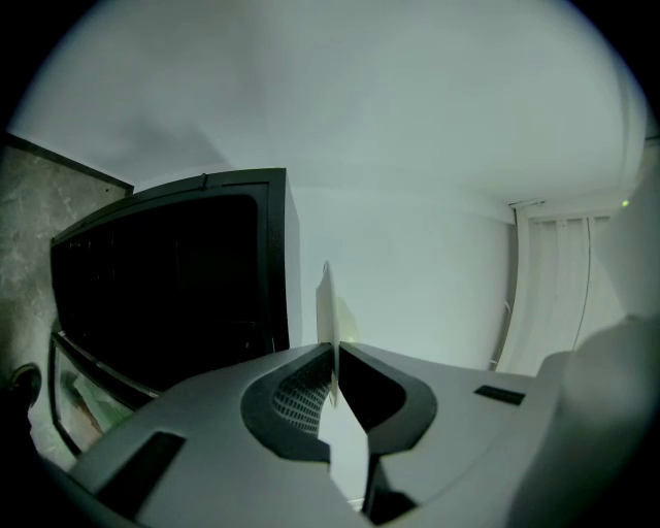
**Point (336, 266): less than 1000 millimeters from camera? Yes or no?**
Yes

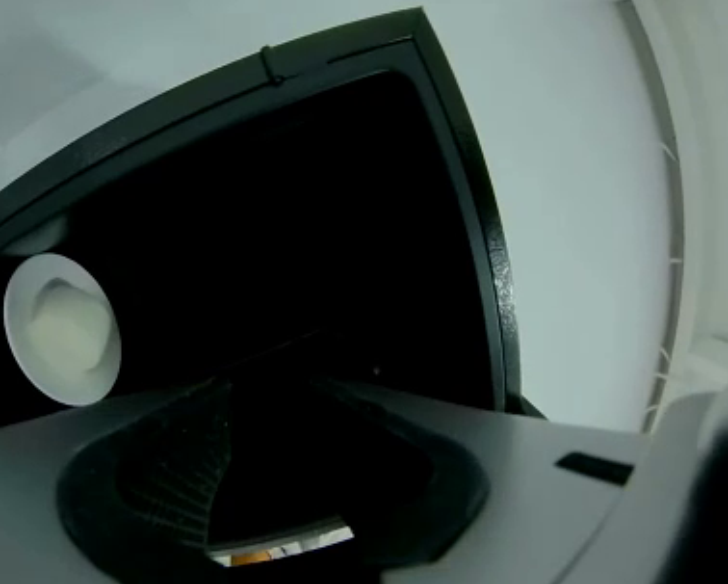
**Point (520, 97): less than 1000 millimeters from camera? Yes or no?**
Yes

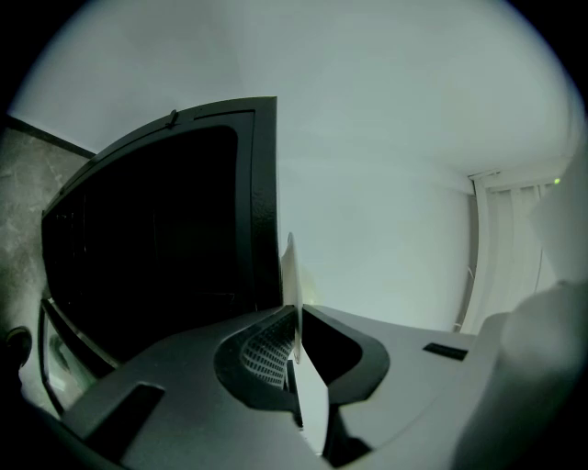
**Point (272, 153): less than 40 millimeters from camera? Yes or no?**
No

